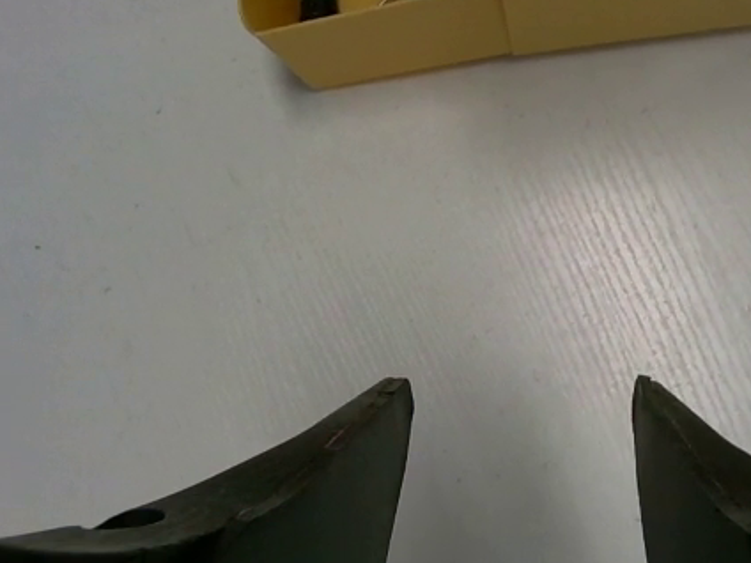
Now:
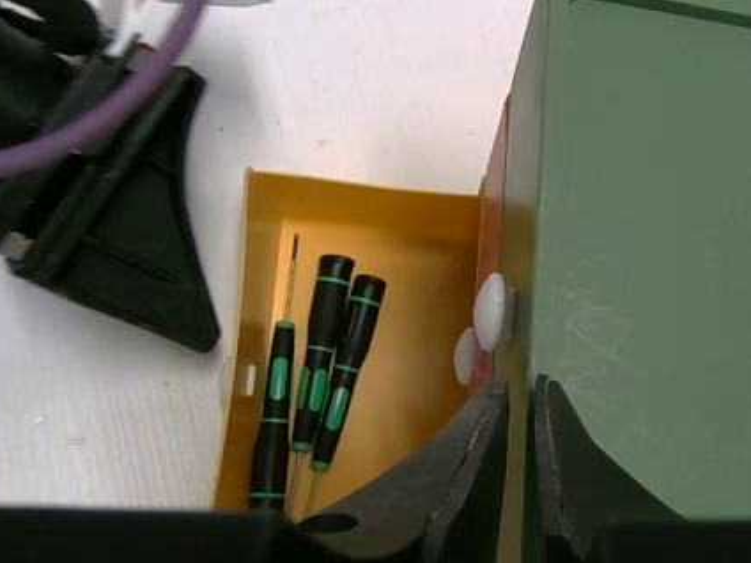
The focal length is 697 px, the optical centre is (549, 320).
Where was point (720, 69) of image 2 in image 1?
out of view
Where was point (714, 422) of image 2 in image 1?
out of view
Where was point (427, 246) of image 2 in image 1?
out of view
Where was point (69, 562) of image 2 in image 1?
on the gripper
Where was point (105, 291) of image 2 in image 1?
out of view
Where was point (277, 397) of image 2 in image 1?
out of view
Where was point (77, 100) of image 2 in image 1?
out of view
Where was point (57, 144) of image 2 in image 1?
out of view
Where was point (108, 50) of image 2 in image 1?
out of view
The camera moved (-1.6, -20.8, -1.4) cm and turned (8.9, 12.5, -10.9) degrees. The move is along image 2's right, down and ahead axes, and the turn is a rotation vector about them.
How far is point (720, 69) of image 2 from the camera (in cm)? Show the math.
Same point in image 1: out of view, so can't triangulate
Depth ≈ 18.6 cm
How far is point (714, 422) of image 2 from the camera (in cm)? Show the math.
Same point in image 1: out of view, so can't triangulate
Depth ≈ 16.3 cm
